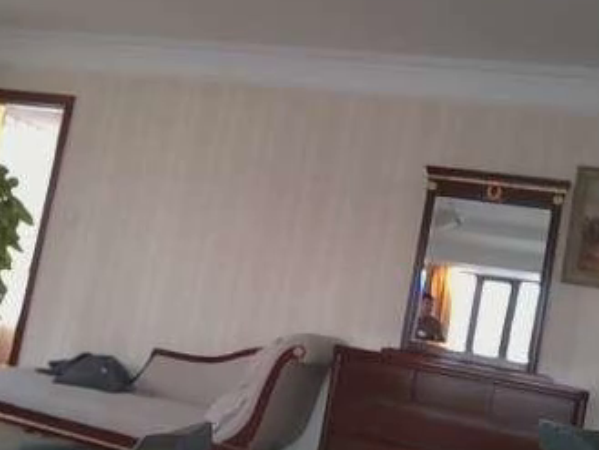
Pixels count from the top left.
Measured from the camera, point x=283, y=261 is 3.91 m away.
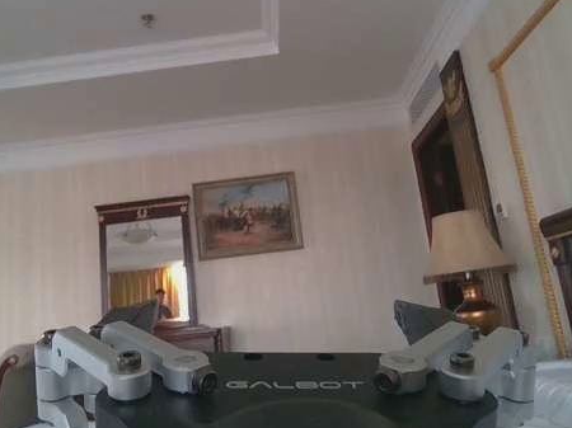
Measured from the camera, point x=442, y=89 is 2.95 m away.
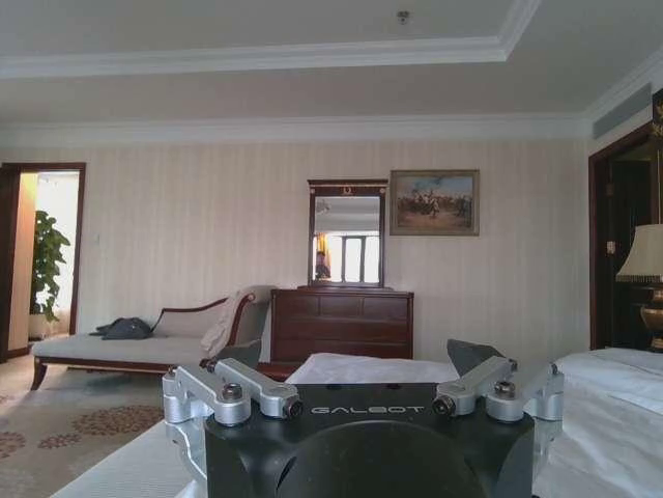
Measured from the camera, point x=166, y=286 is 3.83 m away.
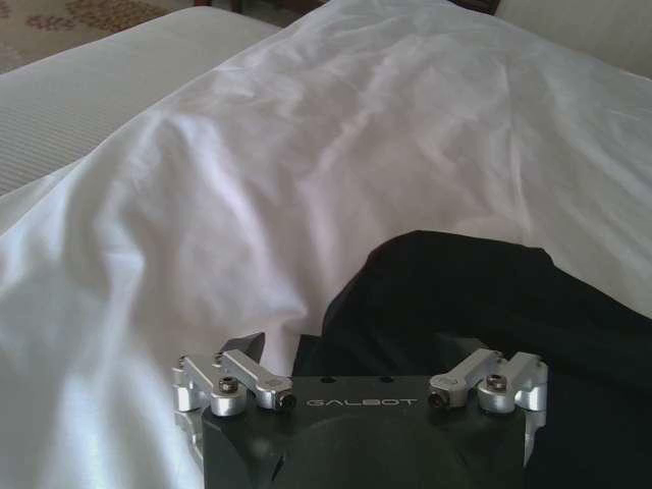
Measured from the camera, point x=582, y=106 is 0.70 m away.
